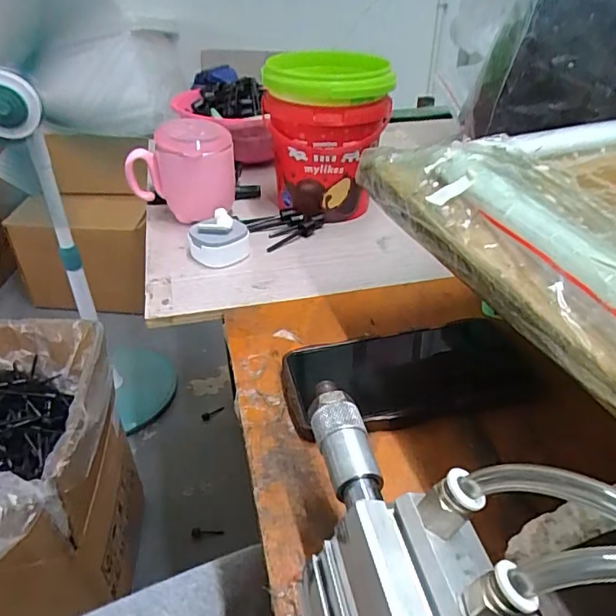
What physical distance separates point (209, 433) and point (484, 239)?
1.085 meters

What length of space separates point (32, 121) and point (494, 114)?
2.511 feet

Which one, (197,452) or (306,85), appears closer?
(306,85)

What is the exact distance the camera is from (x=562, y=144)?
0.335 m

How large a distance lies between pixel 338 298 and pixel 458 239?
19.9 centimetres

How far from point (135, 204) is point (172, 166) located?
1032 millimetres

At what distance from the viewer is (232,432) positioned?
1.214m

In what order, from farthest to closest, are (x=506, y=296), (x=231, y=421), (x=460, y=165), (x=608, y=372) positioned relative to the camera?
(x=231, y=421) → (x=460, y=165) → (x=506, y=296) → (x=608, y=372)

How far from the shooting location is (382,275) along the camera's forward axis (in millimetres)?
479

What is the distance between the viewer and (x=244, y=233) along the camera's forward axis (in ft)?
1.626

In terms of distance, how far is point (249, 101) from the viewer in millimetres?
689

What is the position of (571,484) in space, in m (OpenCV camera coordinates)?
(0.077, 0.051, 0.149)

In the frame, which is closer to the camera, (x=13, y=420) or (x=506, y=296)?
(x=506, y=296)

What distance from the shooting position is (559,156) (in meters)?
0.331

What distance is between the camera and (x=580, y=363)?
0.182 meters

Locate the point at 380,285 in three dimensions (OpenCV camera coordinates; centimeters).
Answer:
(6.6, -2.0, 46.3)

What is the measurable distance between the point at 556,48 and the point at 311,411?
1.140ft

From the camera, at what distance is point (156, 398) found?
136.9cm

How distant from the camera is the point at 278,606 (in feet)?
0.789

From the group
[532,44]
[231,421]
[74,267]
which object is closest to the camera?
[532,44]

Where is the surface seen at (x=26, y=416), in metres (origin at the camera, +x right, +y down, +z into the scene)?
(-0.449, 0.173, 0.813)

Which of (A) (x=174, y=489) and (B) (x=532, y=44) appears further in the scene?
(A) (x=174, y=489)

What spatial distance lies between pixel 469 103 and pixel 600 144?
0.176 meters
